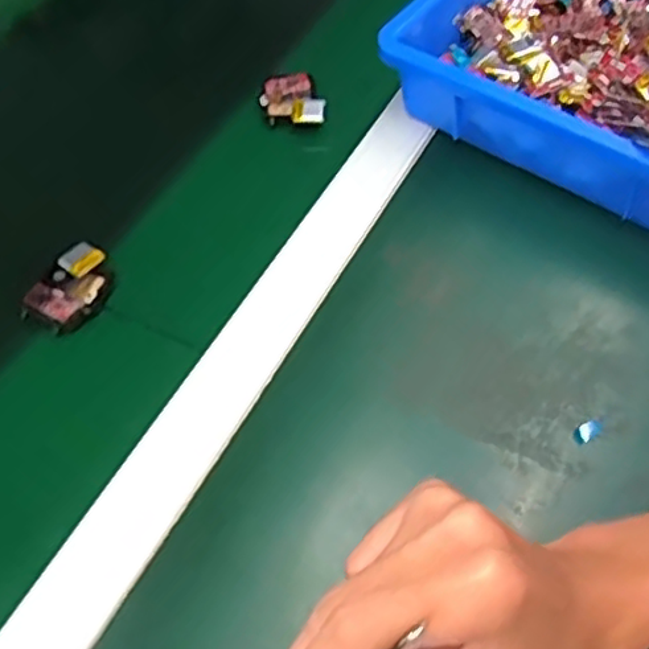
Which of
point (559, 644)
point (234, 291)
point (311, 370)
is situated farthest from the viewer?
point (234, 291)

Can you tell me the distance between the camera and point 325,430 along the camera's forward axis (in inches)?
15.76

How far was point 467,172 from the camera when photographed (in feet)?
1.587

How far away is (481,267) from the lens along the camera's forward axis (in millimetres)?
441

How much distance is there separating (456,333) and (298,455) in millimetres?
110

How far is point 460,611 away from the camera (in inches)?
9.12

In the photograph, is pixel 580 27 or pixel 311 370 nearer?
pixel 311 370

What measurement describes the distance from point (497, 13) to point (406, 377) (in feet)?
0.967

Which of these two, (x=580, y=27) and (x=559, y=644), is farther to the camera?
(x=580, y=27)

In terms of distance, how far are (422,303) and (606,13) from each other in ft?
0.781

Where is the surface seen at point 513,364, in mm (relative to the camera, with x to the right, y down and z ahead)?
(106, 22, 402)

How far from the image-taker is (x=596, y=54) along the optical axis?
0.472 m

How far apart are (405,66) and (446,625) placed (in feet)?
1.132

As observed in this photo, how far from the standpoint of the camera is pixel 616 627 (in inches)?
10.74

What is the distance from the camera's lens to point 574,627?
0.262m

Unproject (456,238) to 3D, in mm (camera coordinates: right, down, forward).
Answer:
(83, -53, 452)

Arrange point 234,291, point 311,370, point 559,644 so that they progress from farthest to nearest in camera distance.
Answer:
1. point 234,291
2. point 311,370
3. point 559,644

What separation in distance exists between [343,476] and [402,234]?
0.153 metres

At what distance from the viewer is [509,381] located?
1.300 ft

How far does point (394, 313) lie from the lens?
0.424m

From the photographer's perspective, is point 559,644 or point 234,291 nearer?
point 559,644

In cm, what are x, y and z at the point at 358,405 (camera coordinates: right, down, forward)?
(2.0, 4.3, 40.1)

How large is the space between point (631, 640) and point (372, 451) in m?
0.161
